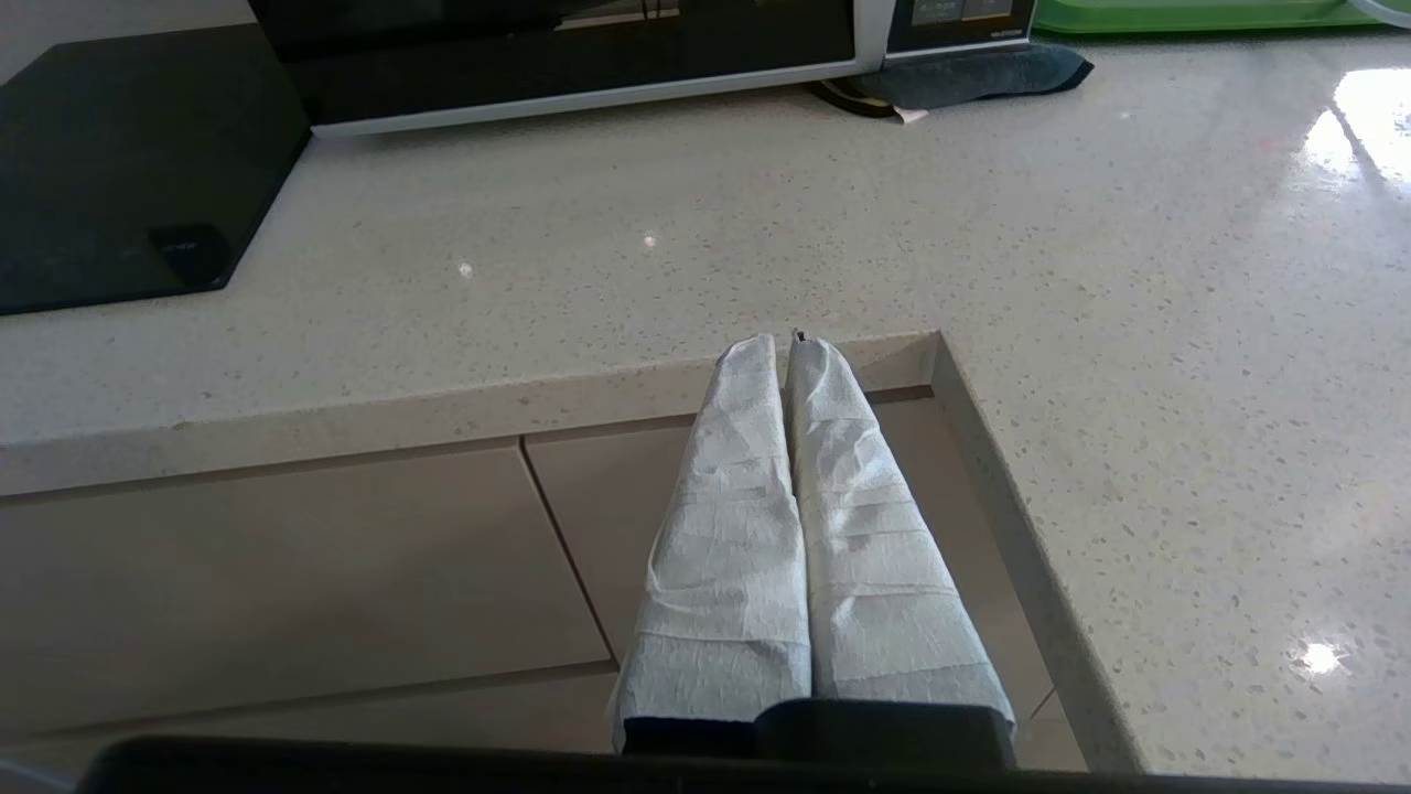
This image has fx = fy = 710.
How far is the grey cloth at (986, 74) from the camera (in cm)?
51.4
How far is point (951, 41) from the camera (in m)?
0.47
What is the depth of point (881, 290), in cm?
36.8
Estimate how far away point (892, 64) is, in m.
0.48
